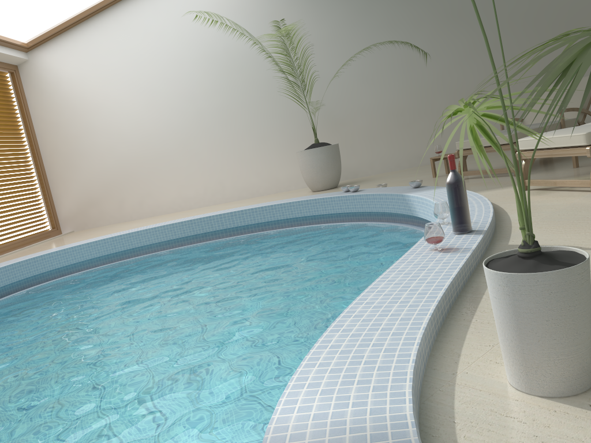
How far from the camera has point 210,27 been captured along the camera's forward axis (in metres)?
8.48

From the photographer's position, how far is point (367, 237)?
16.1 ft

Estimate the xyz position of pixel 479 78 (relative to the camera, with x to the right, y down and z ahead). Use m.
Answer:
(2.99, -2.31, 8.29)

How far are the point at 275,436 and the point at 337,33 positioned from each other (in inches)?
316

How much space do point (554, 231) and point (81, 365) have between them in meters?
2.74

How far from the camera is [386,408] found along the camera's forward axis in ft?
3.94

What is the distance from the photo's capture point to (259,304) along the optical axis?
3.42 m

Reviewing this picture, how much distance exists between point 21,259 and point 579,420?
19.6 ft

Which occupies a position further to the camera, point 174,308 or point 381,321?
point 174,308

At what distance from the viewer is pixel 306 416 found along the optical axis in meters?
1.24

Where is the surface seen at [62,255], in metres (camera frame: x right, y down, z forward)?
(-2.76, 0.40, 6.04)

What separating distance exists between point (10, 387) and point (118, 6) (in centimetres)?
743

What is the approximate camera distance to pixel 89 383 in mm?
2629

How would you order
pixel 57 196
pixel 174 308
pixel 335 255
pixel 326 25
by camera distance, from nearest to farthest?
pixel 174 308 → pixel 335 255 → pixel 326 25 → pixel 57 196

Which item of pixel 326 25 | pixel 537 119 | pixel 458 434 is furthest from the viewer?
pixel 326 25

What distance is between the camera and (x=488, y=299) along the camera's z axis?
1988 mm

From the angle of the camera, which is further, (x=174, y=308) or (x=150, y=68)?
(x=150, y=68)

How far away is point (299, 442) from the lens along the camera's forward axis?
1.14 m

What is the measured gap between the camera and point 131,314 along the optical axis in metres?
3.82

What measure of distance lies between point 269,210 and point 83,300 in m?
2.54

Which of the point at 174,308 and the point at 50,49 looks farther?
the point at 50,49

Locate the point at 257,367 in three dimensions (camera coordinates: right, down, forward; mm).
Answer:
(-181, 689, 2418)

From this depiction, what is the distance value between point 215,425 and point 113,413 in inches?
22.2
